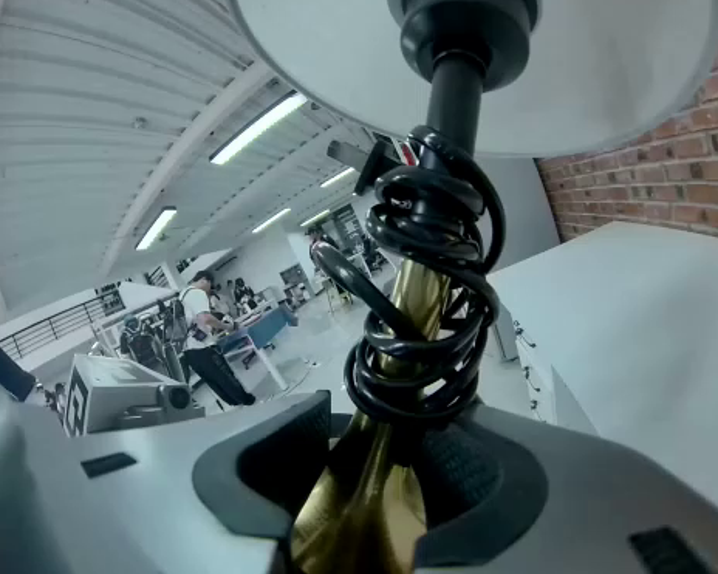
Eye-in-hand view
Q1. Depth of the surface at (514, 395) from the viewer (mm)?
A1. 1115 mm.

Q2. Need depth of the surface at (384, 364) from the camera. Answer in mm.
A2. 73 mm.

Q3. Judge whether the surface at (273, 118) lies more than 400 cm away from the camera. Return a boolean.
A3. False

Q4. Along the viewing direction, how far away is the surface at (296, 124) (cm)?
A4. 279.7 cm.

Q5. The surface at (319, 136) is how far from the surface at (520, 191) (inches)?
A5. 135.7 in.

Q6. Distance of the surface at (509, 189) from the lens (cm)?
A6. 98.3 cm.

